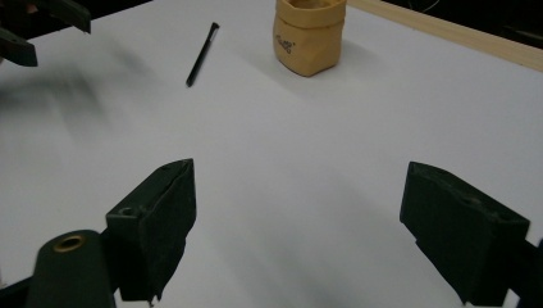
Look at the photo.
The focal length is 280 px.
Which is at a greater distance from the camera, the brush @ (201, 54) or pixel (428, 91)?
The brush @ (201, 54) is further away.
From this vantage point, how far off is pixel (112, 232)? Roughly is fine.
I'd estimate 6 centimetres.
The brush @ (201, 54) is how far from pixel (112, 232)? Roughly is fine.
approx 35 centimetres
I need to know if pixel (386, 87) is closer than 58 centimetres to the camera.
Yes
